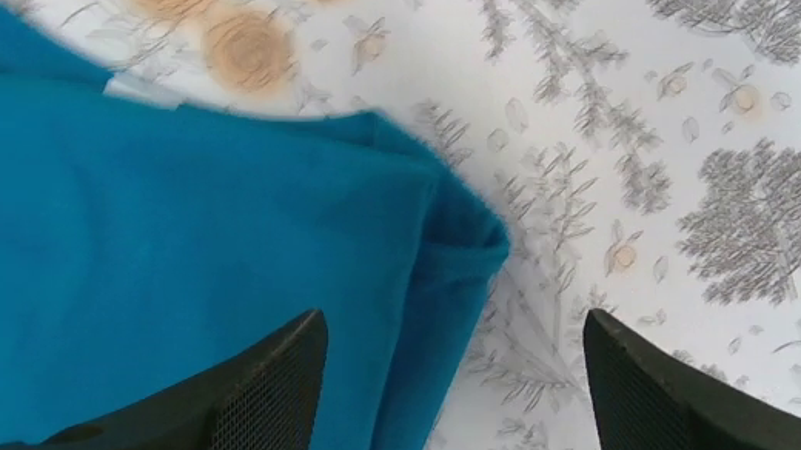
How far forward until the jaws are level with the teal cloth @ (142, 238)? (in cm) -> Approx. 4.5 cm
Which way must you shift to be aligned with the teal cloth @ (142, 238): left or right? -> Left
